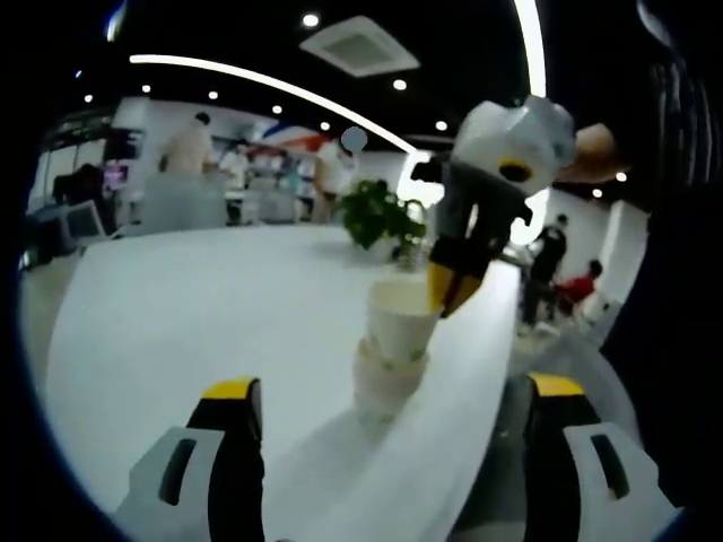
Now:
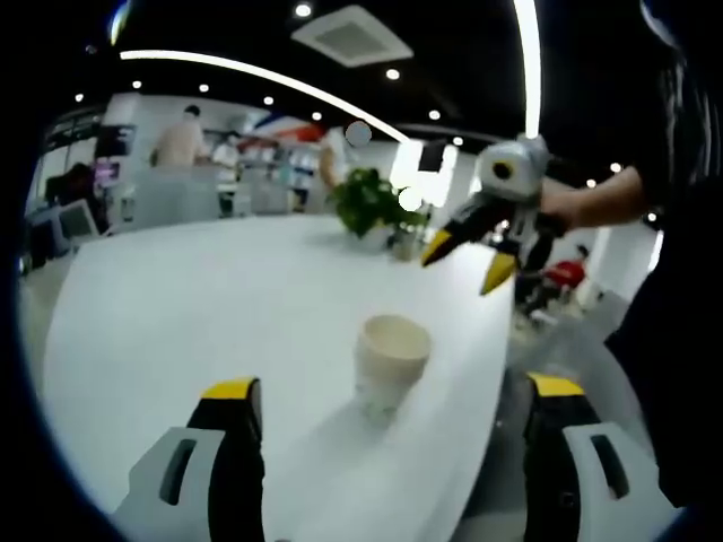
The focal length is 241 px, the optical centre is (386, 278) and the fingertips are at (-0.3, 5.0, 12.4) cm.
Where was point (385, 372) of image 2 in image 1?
[385, 376]
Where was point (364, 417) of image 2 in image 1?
[363, 424]
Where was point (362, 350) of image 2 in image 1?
[362, 357]
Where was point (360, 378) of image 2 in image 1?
[360, 386]
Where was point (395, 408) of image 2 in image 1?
[394, 414]
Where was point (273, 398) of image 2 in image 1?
[274, 402]
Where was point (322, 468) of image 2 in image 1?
[321, 471]
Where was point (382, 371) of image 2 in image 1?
[382, 376]
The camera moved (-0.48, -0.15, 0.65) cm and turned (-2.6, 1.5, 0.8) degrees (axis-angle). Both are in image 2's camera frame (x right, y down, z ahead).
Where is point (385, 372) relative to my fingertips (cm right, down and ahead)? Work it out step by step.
In image 1: (385, 376)
Lens distortion: small
Corrected for the turn = (385, 376) rotated by (2.6, -1.5, -0.8) degrees = (380, 364)
Disparity in y = 364 - 372 = -8 px, too small to triangulate
Depth ≈ 20.1 cm
Right of the camera ≈ 0.0 cm
Down from the camera ≈ 8.3 cm
Offset = (right, down, depth) - fingertips = (0.0, 8.3, 20.1) - (-0.3, 5.0, 12.4) = (0.3, 3.3, 7.7) cm
Between the fingers? no
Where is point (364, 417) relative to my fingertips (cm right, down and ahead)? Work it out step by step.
In image 1: (363, 424)
Lens distortion: too large to triangulate
Depth ≈ 24.8 cm
Right of the camera ≈ -2.6 cm
Down from the camera ≈ 16.3 cm
Offset = (right, down, depth) - fingertips = (-2.6, 16.3, 24.8) - (-0.3, 5.0, 12.4) = (-2.3, 11.3, 12.4) cm
Between the fingers? no
